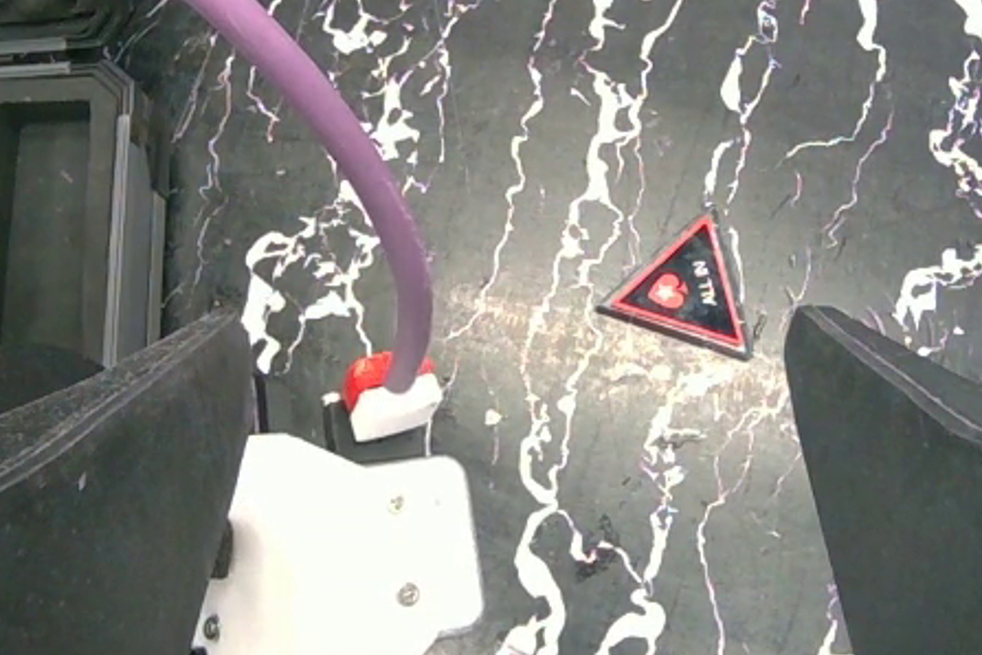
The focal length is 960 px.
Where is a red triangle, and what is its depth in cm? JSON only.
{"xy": [677, 297], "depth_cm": 41.3}
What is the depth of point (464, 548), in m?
0.223
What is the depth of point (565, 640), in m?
0.382
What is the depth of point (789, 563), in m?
0.390
